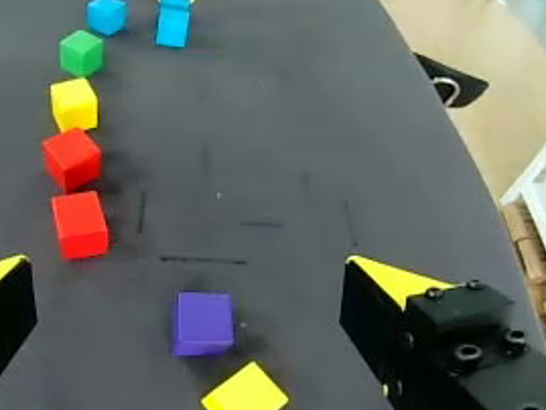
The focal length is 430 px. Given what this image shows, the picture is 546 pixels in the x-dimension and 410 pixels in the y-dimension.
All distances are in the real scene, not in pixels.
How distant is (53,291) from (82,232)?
0.146ft

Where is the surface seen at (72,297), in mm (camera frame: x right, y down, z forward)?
(-119, 62, 240)

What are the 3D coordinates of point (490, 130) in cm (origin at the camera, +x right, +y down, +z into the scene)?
(115.1, -32.5, 203.1)

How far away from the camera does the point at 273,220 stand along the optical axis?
1.061 feet

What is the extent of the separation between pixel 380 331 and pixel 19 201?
26.2 centimetres

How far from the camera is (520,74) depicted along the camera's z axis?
264.3 centimetres

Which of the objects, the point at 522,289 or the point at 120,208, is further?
the point at 522,289

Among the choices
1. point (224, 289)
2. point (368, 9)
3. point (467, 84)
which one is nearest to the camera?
point (224, 289)

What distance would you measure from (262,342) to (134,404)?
88 mm

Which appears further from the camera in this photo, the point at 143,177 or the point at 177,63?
the point at 177,63

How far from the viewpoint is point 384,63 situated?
51.7 cm

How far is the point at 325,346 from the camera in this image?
0.901ft

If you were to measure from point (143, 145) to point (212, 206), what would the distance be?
7.7 centimetres

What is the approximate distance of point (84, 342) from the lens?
8.93 inches

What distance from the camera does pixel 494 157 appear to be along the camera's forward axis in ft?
6.207

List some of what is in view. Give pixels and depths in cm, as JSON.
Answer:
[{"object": "yellow cube", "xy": [246, 398], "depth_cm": 21.0}, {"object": "purple cube", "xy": [203, 321], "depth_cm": 22.8}]

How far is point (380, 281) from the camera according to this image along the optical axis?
9.9cm

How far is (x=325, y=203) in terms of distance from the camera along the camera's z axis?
34.8 cm
